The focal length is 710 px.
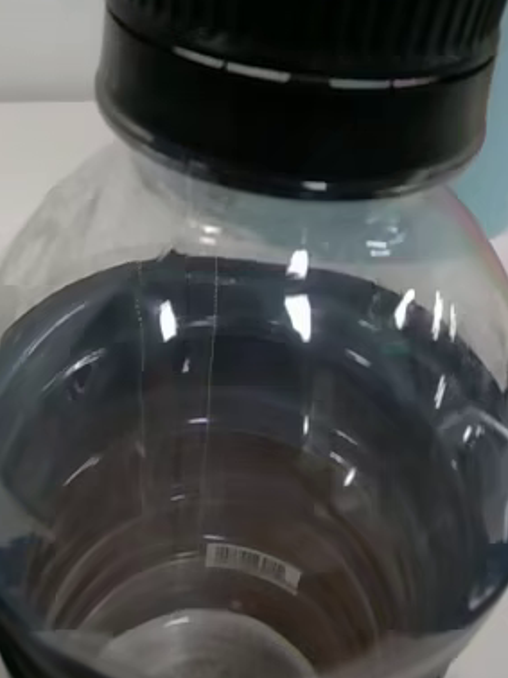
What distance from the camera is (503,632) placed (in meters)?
0.188

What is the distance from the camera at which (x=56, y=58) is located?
1.266ft

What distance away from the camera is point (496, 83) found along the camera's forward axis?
0.268 m

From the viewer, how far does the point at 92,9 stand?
0.373 m

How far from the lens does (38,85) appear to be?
0.394m

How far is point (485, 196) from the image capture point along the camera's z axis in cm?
31.0

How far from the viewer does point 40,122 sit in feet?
1.256

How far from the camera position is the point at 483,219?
320mm
